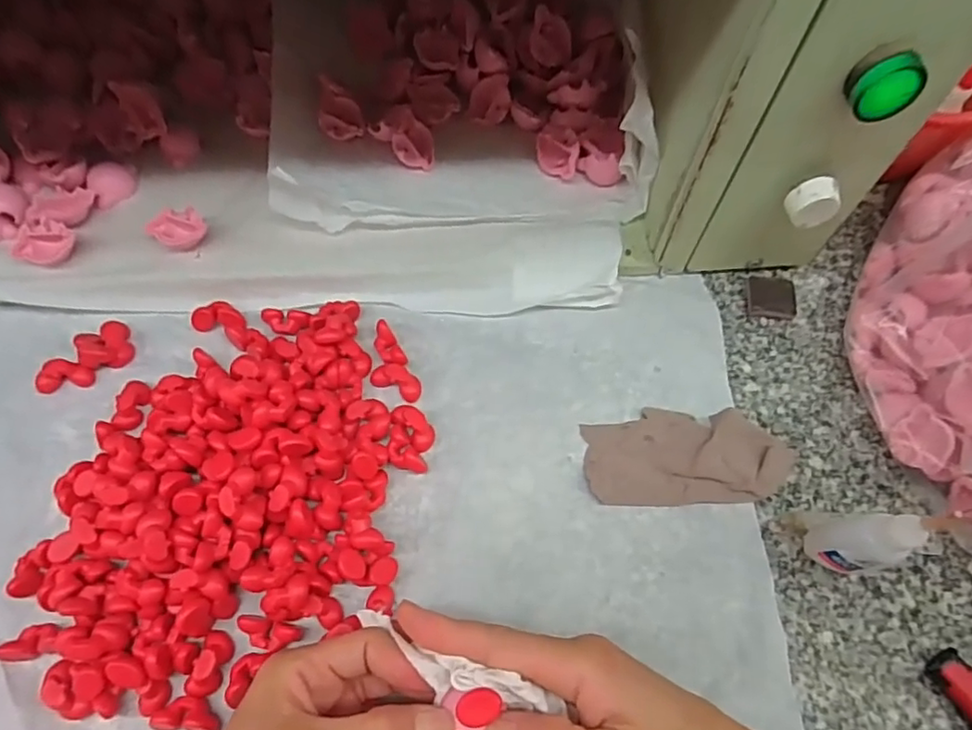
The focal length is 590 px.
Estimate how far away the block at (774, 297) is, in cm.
38.7
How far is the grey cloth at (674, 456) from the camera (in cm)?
33.5
